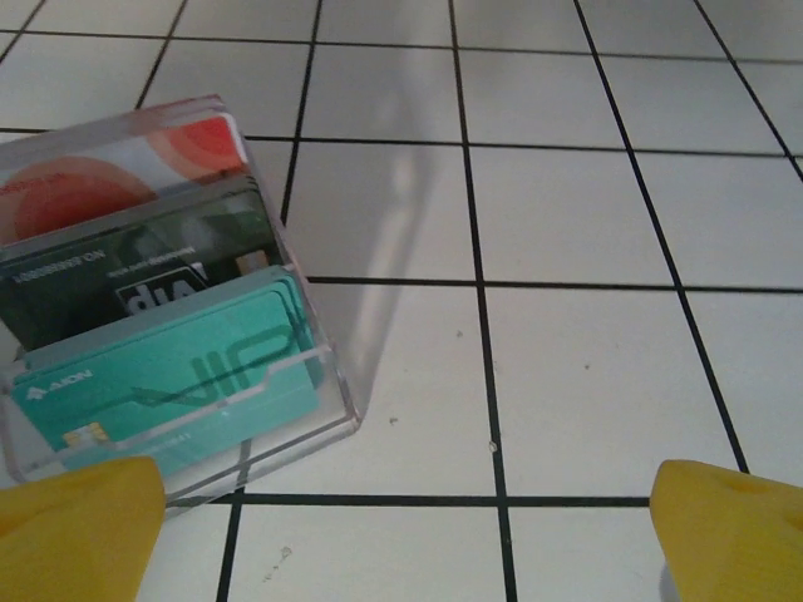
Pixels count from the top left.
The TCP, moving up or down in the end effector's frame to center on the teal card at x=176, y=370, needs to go 2.2 cm down.
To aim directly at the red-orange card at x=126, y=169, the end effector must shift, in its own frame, up.
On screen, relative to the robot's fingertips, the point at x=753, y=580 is lower.
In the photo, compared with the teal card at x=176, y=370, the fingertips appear lower.
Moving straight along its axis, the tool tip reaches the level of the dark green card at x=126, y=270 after 8.8 cm.
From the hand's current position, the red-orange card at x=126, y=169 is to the left.
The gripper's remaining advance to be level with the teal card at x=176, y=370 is 7.0 cm.
